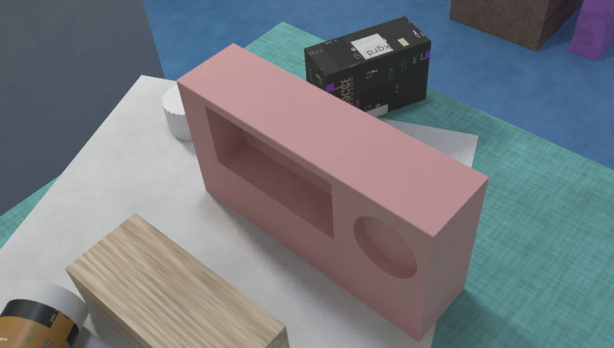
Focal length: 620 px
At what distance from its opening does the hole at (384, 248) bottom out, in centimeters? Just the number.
1

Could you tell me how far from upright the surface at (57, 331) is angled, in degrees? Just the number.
29

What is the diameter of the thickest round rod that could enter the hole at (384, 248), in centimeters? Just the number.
5

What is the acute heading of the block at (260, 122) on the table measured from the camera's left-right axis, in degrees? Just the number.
42

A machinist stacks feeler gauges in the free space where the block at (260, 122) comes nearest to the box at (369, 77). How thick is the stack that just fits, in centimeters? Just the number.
6

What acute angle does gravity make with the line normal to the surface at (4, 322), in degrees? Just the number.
19

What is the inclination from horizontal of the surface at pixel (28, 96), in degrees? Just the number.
90

